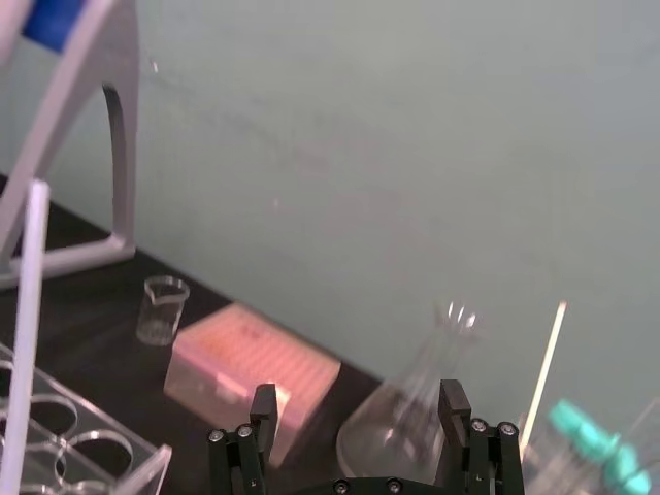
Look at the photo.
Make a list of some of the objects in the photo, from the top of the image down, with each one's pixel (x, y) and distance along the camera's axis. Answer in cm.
1. gray plastic stand: [102, 48]; 34.1 cm
2. small glass beaker: [164, 299]; 35.6 cm
3. white plastic rod: [30, 321]; 16.4 cm
4. white plastic rod: [556, 327]; 34.0 cm
5. pink pipette tip box: [217, 365]; 30.2 cm
6. glass erlenmeyer flask: [397, 430]; 30.3 cm
7. tube with teal cap: [571, 450]; 27.8 cm

